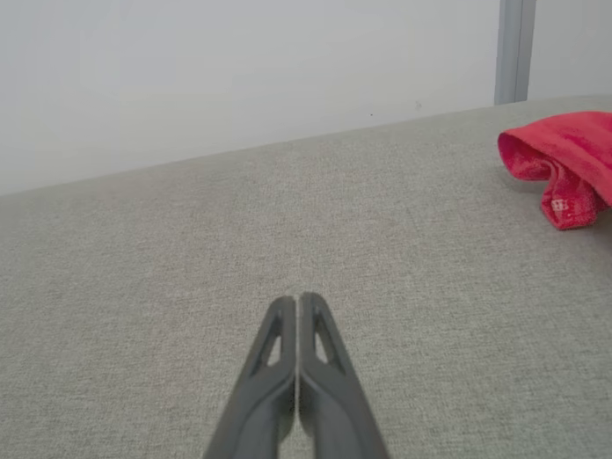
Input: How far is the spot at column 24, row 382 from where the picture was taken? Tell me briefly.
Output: Measured from the camera, the spot at column 24, row 382 is 0.226 m away.
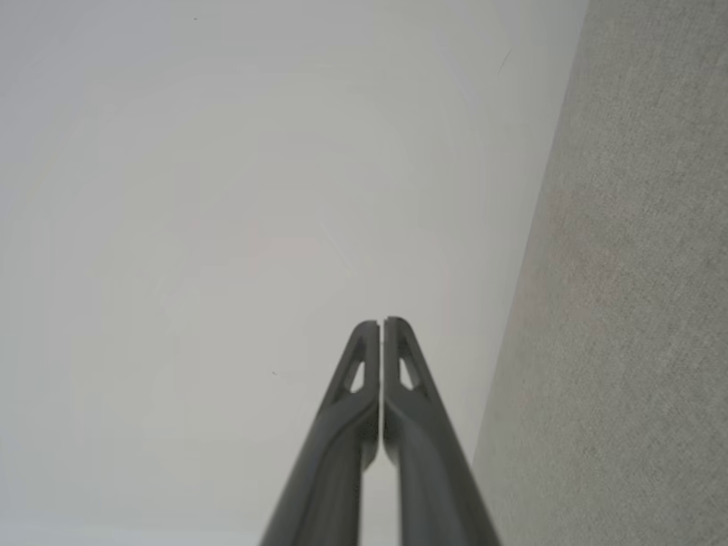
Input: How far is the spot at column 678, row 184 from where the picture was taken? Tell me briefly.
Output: Measured from the camera, the spot at column 678, row 184 is 0.197 m away.
